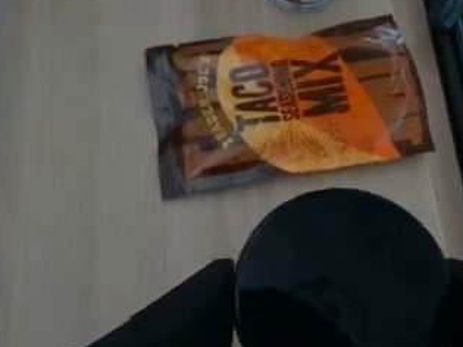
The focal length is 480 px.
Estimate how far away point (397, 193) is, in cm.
22.0
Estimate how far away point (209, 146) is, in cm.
21.3
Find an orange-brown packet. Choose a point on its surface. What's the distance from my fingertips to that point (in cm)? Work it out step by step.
Where the fingertips would meet: pixel (338, 280), depth ≈ 10.9 cm
Orange-brown packet: pixel (274, 106), depth ≈ 21.7 cm
Ahead = object depth - fingertip depth = 21.7 - 10.9 = 10.8 cm
Right of the fingertips ≈ -1.9 cm
Down from the fingertips ≈ -6.0 cm
Straight-line distance = sqrt(ahead^2 + right^2 + down^2) = sqrt(10.8^2 + (-1.9)^2 + (-6.0)^2) = 12.5 cm
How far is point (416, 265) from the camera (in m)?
0.095
